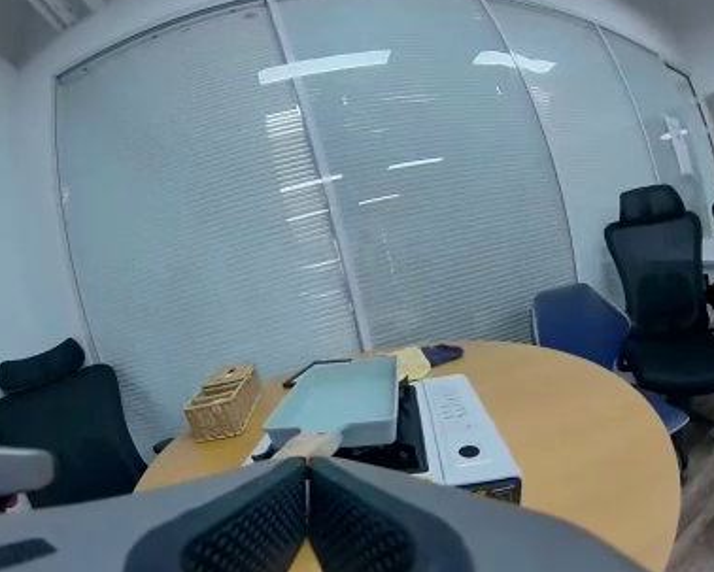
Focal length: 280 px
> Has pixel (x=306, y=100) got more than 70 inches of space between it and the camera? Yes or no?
no
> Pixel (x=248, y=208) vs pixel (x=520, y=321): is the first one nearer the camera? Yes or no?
yes
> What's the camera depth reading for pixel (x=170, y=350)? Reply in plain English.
Measured from the camera, pixel (x=170, y=350) is 36.1 inches away.
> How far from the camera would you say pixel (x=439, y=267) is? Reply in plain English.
Pixel (x=439, y=267) sits 43.2 inches from the camera.
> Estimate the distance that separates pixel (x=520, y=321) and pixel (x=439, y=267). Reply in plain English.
The segment joining pixel (x=520, y=321) and pixel (x=439, y=267) has a length of 18.5 inches.
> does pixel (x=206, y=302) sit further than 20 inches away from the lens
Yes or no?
yes
